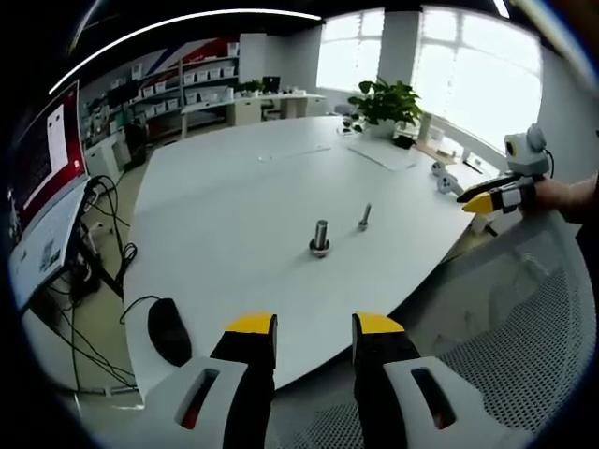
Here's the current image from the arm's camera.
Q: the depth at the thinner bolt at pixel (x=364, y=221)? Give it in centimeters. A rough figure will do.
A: 40 cm.
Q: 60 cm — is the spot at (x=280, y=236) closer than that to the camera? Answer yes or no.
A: Yes.
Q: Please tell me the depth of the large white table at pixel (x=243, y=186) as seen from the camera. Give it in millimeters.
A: 507 mm.
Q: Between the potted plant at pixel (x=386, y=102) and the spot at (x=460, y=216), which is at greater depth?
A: The potted plant at pixel (x=386, y=102).
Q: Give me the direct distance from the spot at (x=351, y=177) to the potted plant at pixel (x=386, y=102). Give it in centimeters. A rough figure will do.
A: 61 cm.
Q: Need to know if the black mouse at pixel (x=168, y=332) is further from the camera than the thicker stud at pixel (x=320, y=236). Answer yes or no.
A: No.
